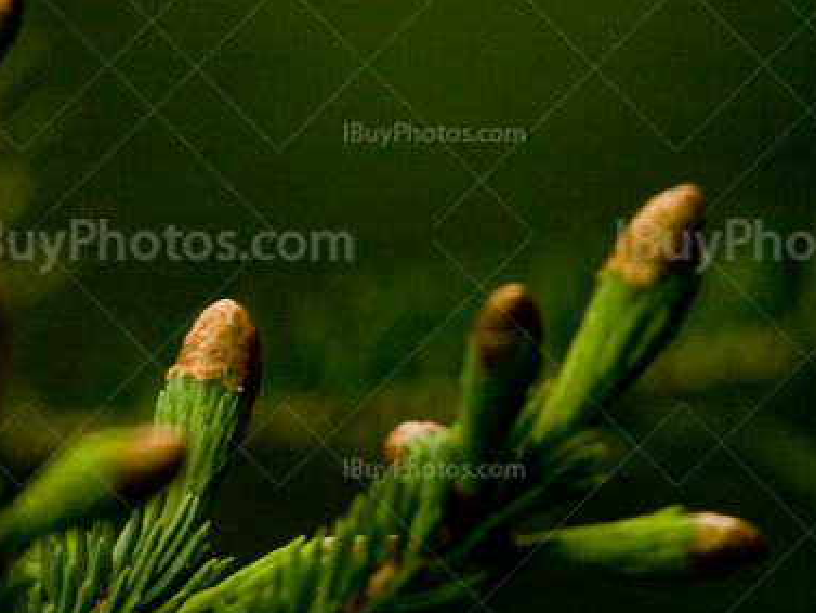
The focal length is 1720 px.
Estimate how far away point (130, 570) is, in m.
0.199
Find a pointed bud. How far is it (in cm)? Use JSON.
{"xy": [628, 312], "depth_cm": 16.7}
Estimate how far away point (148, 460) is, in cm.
13.5
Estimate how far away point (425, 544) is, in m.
0.169
